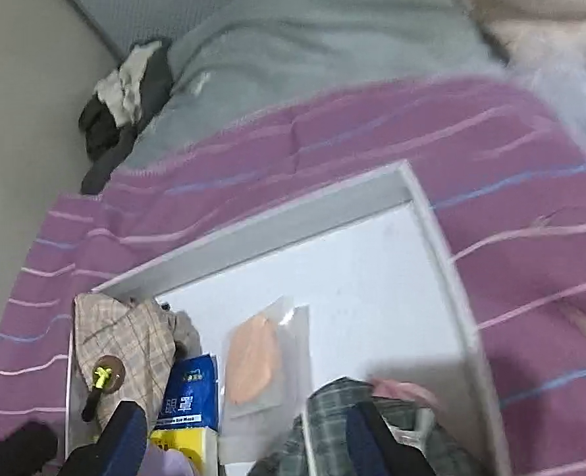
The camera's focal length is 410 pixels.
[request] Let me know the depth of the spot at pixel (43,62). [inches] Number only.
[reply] 26.5
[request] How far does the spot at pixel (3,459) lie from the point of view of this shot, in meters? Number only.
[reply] 0.103
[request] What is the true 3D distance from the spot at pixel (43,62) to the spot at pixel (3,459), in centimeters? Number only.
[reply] 83.7
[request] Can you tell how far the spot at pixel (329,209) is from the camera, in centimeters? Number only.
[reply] 25.2
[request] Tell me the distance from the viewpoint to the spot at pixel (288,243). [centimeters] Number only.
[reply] 27.0
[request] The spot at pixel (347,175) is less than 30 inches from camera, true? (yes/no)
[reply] Yes
